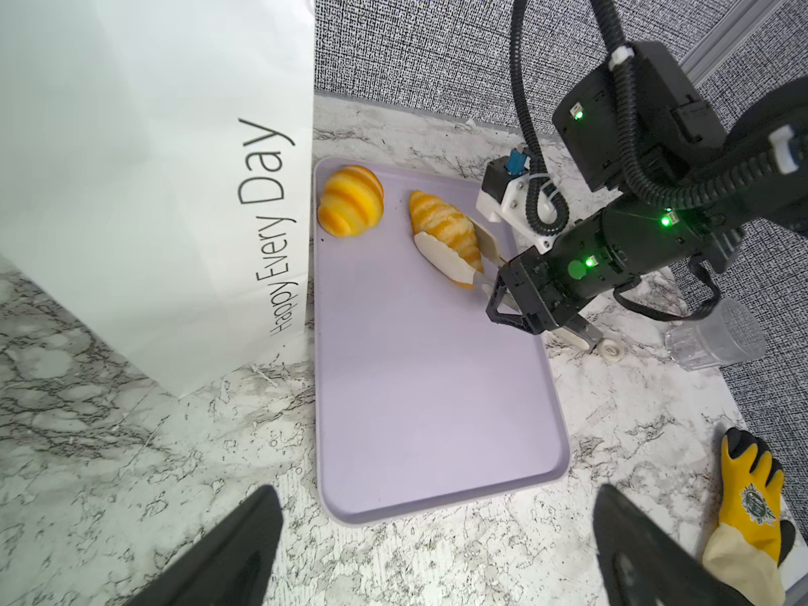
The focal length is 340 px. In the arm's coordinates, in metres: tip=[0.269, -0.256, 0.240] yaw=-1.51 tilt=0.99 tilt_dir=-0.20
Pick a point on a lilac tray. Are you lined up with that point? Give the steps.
Lilac tray: pixel (441, 421)
Spot straight below the gripper: (329, 501)
Offset right in the picture ≈ 0.103 m
Offset up in the picture ≈ 0.067 m
Picture right, in the arm's axes = (cos(yaw), sin(yaw)) = (cos(-1.51), sin(-1.51)) = (0.061, -0.998)
Picture up, in the arm's axes = (-sin(yaw), cos(yaw)) = (0.998, 0.061)
Move = offset right · picture right + offset up · picture up = 0.103 · (0.061, -0.998) + 0.067 · (0.998, 0.061) = (0.073, -0.099) m
New position = tip + move = (0.269, -0.256) + (0.073, -0.099) = (0.342, -0.355) m
Length of the move = √(0.073² + (-0.099)²) = 0.123 m
Lined up (within 0.02 m)? 0.123 ≥ 0.02, so no
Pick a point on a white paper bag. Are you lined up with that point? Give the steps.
White paper bag: pixel (124, 118)
Spot straight below the gripper: (329, 501)
Offset right in the picture ≈ -0.103 m
Offset up in the picture ≈ 0.101 m
Picture right, in the arm's axes = (cos(yaw), sin(yaw)) = (cos(-1.51), sin(-1.51)) = (0.061, -0.998)
Picture up, in the arm's axes = (-sin(yaw), cos(yaw)) = (0.998, 0.061)
Move = offset right · picture right + offset up · picture up = -0.103 · (0.061, -0.998) + 0.101 · (0.998, 0.061) = (0.095, 0.109) m
New position = tip + move = (0.269, -0.256) + (0.095, 0.109) = (0.364, -0.147) m
Length of the move = √(0.095² + 0.109²) = 0.145 m
Lined up (within 0.02 m)? 0.145 ≥ 0.02, so no
